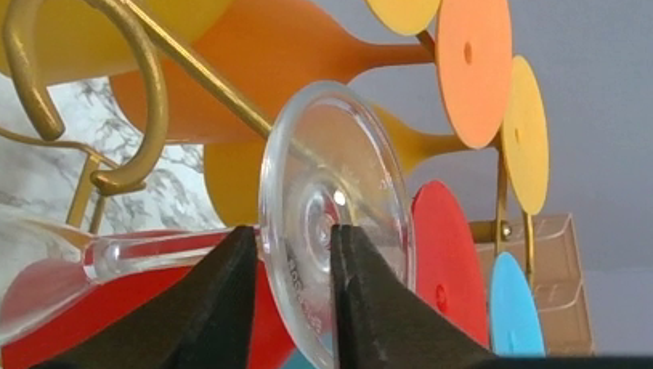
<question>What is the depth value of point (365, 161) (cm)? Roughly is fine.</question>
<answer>About 18 cm.</answer>
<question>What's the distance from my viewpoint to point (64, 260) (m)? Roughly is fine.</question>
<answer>Approximately 0.22 m.</answer>
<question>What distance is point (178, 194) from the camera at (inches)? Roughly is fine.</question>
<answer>25 in, roughly.</answer>
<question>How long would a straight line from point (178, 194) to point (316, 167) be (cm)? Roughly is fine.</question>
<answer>Best guess: 48 cm.</answer>
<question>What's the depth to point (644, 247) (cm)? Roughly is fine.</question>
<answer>The camera is 97 cm from point (644, 247).</answer>
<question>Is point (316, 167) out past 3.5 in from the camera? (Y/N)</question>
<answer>Y</answer>
